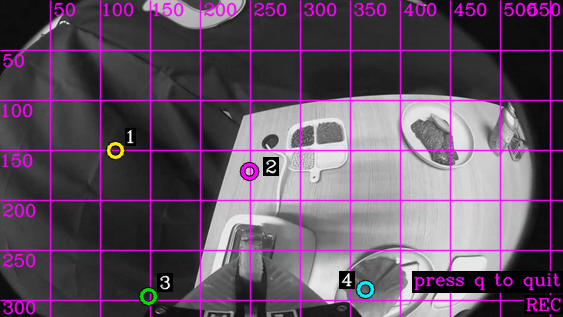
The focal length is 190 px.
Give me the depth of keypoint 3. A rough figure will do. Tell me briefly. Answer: The depth of keypoint 3 is 44 cm.
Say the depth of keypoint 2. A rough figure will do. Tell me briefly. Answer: The photo places keypoint 2 at a depth of 55 cm.
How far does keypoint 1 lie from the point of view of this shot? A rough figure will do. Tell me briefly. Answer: From the lens, keypoint 1 is about 54 cm away.
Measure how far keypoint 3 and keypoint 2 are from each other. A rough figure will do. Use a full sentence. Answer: The direct distance between keypoint 3 and keypoint 2 works out to 74 cm.
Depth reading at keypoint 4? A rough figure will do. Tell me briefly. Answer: Keypoint 4 sits 24 cm from the camera.
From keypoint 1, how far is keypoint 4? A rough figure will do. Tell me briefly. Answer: The distance separating keypoint 1 and keypoint 4 is roughly 90 cm.
